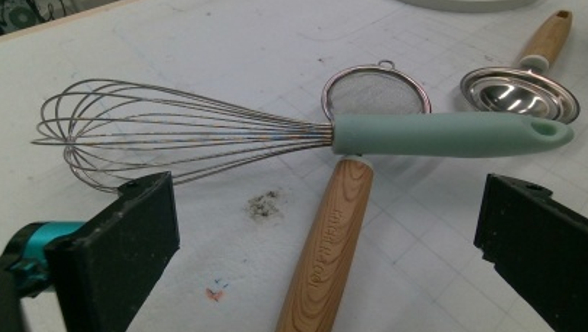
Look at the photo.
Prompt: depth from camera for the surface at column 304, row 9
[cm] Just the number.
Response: 34.6

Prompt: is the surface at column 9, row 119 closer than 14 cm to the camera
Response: No

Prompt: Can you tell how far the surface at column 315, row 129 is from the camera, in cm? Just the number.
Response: 18.7

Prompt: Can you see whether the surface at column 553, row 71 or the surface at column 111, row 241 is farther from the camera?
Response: surface at column 553, row 71

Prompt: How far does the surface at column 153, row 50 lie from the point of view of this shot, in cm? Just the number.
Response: 30.1

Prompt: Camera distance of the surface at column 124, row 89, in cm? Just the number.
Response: 26.1

